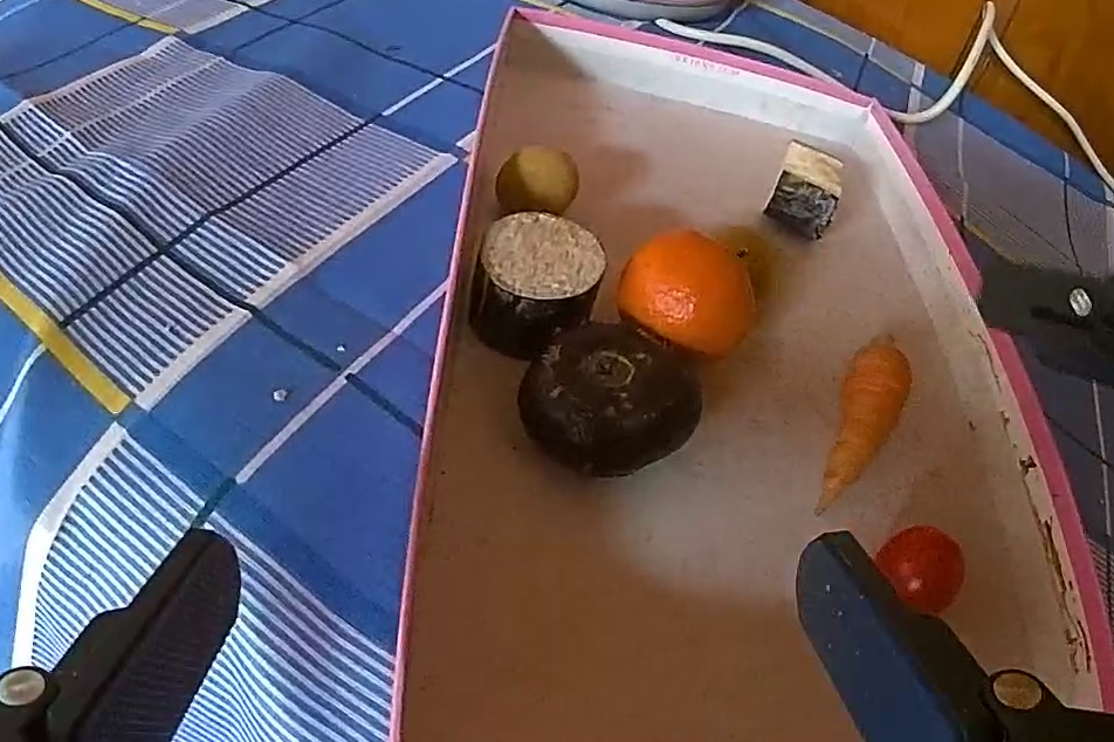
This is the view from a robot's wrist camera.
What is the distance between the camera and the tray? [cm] It's 15.0 cm away.
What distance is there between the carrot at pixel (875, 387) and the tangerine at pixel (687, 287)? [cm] Roughly 6.9 cm in a straight line.
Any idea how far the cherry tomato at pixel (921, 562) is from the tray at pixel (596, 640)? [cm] 8.4 cm
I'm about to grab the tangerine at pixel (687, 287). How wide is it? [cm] About 3.8 cm.
